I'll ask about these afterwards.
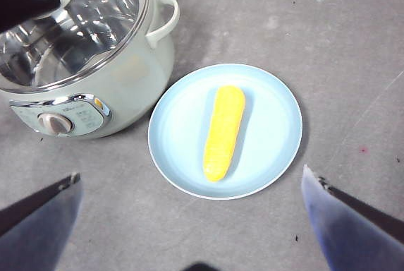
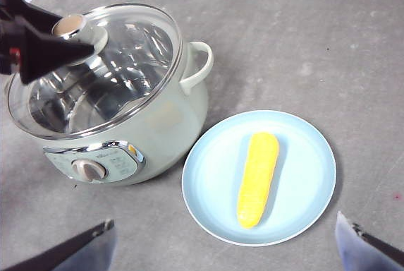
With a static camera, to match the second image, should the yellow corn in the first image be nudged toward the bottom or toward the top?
toward the bottom

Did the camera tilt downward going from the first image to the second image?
no

